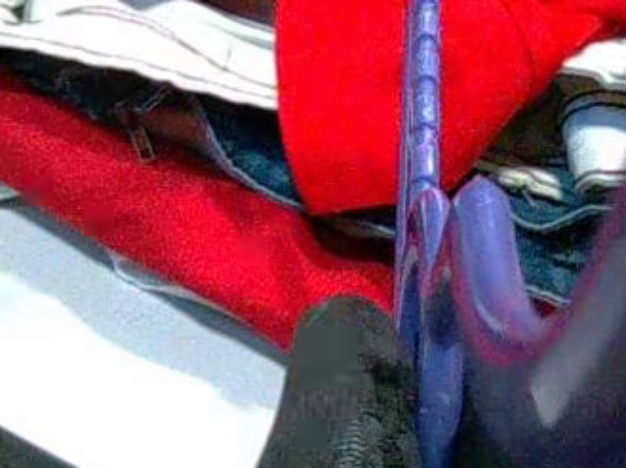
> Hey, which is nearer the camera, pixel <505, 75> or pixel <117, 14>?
Pixel <505, 75>.
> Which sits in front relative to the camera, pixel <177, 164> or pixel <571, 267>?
Pixel <571, 267>.
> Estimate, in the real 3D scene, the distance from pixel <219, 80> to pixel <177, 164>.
4.4 centimeters.
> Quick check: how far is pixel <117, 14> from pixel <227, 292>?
9.0 centimeters.
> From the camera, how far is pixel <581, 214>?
20.2 centimeters.
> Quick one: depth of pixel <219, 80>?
21.5 centimeters.
